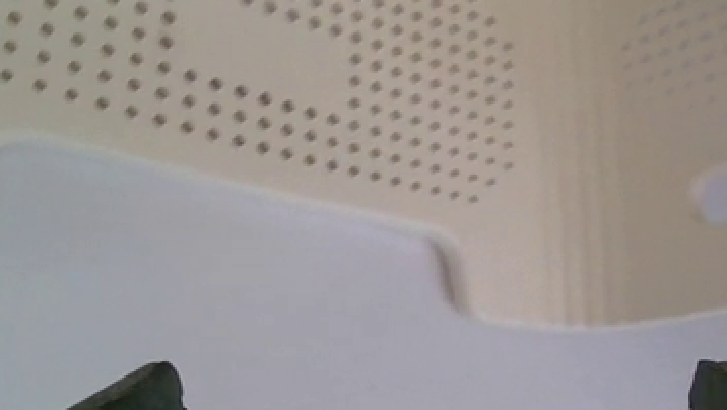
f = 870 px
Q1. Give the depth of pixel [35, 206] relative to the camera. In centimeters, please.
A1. Estimated at 29.9 cm.

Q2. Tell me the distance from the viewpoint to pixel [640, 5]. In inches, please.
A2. Its depth is about 16.8 in.

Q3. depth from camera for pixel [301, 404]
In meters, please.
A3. Pixel [301, 404] sits about 0.339 m away.

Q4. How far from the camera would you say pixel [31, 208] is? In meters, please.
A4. Around 0.298 m.

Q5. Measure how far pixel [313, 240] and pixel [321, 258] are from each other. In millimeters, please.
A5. Straight line: 8 mm.

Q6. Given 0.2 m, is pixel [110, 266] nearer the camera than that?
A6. no

